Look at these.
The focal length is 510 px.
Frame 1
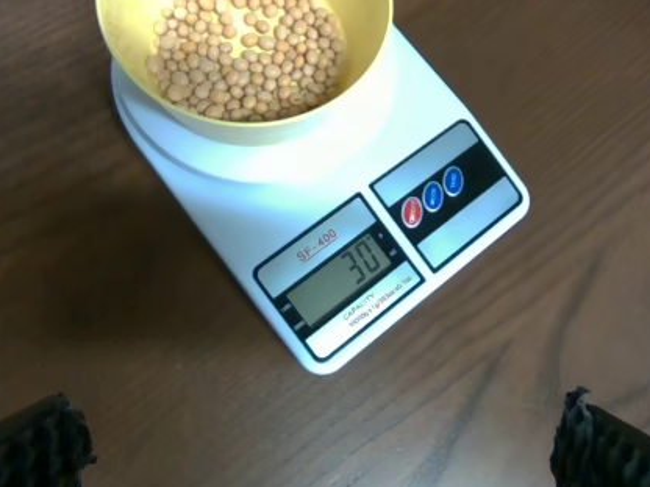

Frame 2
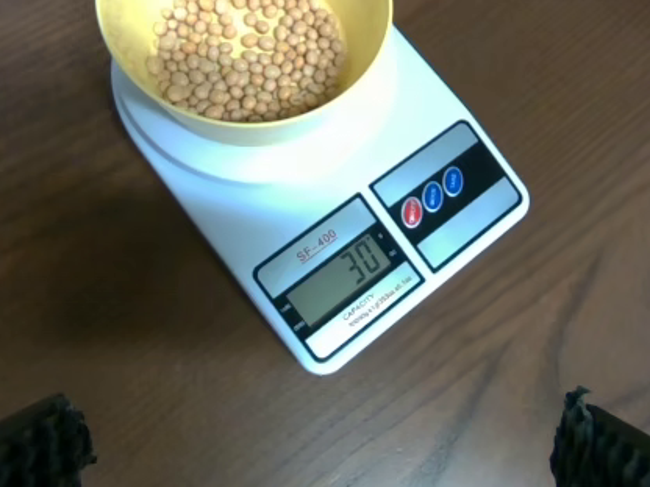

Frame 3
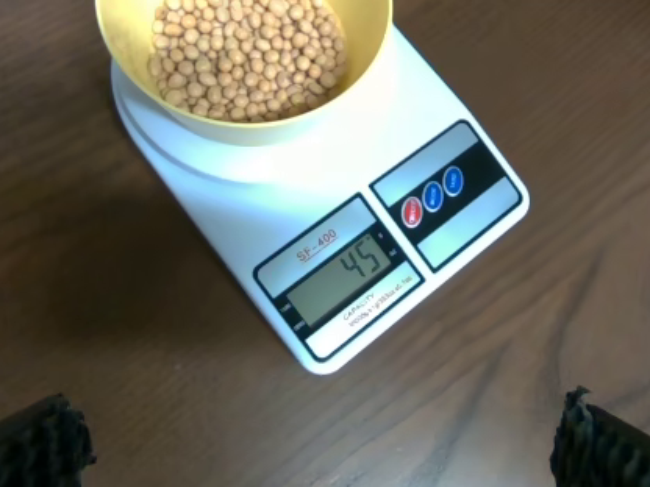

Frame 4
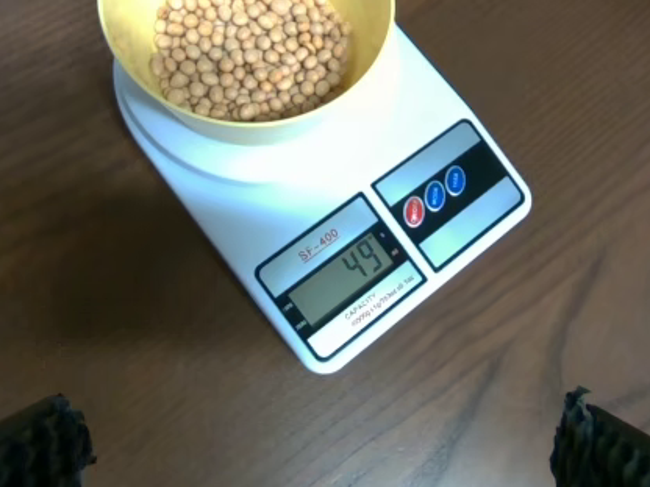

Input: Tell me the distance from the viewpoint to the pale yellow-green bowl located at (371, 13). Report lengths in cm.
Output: Relative to the camera, the pale yellow-green bowl located at (371, 13) sits at a depth of 22.3 cm.
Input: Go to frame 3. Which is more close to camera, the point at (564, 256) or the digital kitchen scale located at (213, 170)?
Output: Comparing the point at (564, 256) and the digital kitchen scale located at (213, 170), the smaller distance from the camera belongs to the digital kitchen scale located at (213, 170).
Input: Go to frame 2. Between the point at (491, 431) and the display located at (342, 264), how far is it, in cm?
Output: Measured in 3D, the distance from the display located at (342, 264) to the point at (491, 431) is 11.3 cm.
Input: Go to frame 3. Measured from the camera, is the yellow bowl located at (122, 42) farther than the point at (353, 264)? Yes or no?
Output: no
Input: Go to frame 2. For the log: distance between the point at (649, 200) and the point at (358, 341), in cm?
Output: The direct distance between the point at (649, 200) and the point at (358, 341) works out to 19.8 cm.
